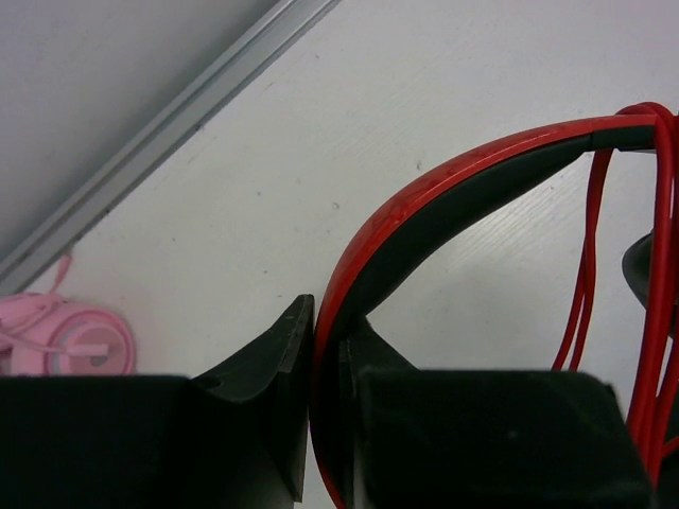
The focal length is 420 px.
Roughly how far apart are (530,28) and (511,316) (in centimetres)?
27.1

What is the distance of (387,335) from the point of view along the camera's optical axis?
39.9cm

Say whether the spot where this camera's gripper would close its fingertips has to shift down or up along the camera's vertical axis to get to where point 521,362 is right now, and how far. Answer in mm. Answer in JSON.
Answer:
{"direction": "down", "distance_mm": 79}

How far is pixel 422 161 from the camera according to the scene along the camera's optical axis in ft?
1.299

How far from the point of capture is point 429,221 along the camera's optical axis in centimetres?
10.1

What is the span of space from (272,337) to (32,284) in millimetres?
498

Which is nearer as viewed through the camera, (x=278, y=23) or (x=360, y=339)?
(x=360, y=339)

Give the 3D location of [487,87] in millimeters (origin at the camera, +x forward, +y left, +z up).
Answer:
(387, -141, 163)

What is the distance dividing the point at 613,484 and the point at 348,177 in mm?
392

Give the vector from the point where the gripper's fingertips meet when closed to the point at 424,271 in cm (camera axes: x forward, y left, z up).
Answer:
(24.4, -8.8, 0.4)

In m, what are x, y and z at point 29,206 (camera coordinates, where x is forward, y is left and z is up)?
(0.475, 0.362, 0.062)

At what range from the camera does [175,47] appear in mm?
426

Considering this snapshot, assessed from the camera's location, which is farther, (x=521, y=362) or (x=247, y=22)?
(x=247, y=22)

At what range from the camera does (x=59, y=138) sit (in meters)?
0.430

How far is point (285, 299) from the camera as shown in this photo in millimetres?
416

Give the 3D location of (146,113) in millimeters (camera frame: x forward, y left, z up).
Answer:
(467, 220, 166)

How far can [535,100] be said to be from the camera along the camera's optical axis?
0.379m

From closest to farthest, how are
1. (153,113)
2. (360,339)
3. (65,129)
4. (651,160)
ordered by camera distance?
(360,339)
(651,160)
(65,129)
(153,113)

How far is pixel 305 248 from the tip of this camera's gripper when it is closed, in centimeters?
26.7

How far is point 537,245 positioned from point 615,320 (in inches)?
3.78

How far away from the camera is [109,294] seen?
1.473 ft

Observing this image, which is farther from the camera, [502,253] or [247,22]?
[247,22]

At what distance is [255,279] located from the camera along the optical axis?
1.385 ft

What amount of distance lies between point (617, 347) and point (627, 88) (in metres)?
0.234

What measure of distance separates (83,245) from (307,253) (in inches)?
10.13

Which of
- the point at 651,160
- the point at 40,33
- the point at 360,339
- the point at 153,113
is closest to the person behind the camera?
the point at 360,339

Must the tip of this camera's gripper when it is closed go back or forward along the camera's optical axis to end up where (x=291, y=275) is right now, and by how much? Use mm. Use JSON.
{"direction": "forward", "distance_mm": 267}
